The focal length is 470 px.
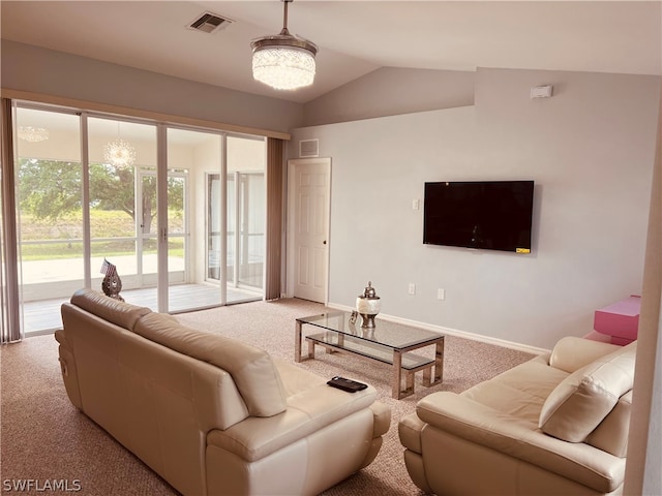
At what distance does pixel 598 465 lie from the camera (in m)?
1.70

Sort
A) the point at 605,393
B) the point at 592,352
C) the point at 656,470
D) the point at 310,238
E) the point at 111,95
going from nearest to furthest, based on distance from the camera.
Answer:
the point at 656,470 → the point at 605,393 → the point at 592,352 → the point at 111,95 → the point at 310,238

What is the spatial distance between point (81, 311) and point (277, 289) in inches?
170

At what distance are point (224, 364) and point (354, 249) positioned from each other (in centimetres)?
444

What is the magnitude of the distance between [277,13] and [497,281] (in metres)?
3.39

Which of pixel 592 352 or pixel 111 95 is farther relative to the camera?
pixel 111 95

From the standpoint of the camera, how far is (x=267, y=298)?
6.91m

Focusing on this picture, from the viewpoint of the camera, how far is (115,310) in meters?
2.55

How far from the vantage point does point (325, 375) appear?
3918 mm

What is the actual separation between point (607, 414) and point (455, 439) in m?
0.61

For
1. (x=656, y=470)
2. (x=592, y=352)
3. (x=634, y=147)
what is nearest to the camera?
(x=656, y=470)

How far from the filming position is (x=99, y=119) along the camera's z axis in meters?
5.13

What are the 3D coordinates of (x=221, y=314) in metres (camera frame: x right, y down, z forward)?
(-1.39, 0.85, 5.94)

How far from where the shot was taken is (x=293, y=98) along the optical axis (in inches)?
271

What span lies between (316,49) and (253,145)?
3516mm

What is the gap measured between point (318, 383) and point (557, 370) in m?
1.58

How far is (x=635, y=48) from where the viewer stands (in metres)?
3.13

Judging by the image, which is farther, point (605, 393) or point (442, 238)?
point (442, 238)

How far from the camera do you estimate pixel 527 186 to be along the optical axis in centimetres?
458

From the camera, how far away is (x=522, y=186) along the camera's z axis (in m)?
4.61

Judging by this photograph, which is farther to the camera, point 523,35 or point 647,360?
point 523,35

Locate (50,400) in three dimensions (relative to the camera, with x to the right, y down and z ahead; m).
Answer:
(-2.00, 1.08, 3.31)

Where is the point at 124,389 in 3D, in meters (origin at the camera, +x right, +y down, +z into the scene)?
(-1.06, 0.73, 2.39)
